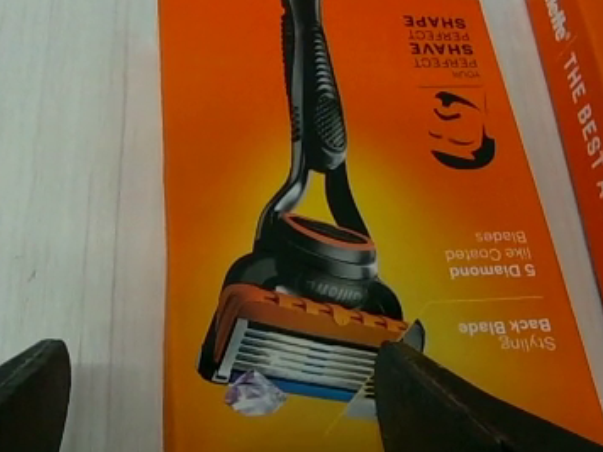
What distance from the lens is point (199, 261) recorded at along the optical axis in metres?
0.154

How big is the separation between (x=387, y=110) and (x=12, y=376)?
0.122m

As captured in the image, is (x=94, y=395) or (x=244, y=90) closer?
(x=94, y=395)

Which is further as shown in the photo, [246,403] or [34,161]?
[34,161]

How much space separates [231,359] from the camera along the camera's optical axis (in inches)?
5.75

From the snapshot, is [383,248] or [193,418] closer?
[193,418]

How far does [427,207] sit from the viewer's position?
0.580 ft

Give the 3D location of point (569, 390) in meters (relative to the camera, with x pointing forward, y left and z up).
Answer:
(0.163, -0.063, -0.039)

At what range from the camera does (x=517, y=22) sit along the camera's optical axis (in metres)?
0.253

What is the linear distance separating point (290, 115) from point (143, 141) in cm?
4.6

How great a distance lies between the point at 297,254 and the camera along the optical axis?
16.2 cm

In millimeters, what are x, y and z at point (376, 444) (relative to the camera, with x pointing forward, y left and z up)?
(146, -16, -48)

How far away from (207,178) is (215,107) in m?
0.022

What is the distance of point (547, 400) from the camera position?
6.30 inches

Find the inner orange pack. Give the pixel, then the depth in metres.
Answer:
(344,188), 0.173 metres

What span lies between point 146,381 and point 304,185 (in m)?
0.063

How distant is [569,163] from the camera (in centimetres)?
22.3

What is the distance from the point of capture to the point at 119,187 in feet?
0.609
